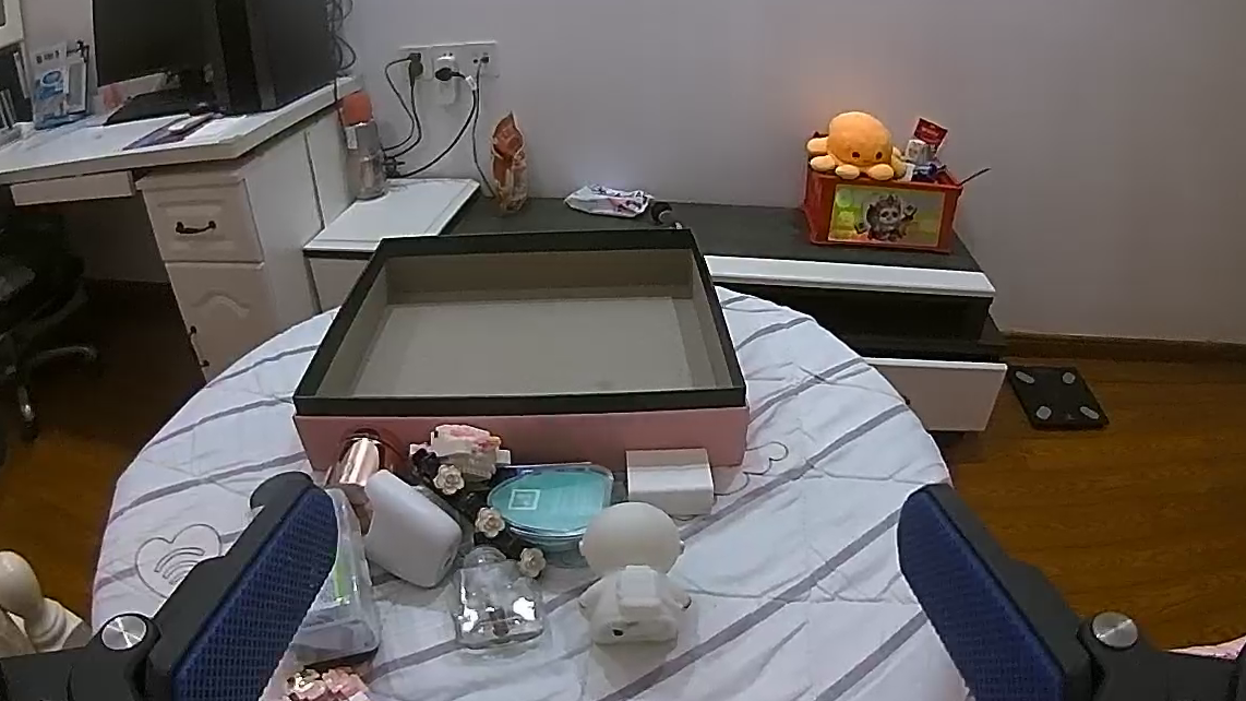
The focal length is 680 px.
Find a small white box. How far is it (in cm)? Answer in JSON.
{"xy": [670, 479], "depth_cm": 37.8}
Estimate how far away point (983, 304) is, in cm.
125.5
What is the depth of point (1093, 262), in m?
1.539
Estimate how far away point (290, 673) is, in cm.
27.1
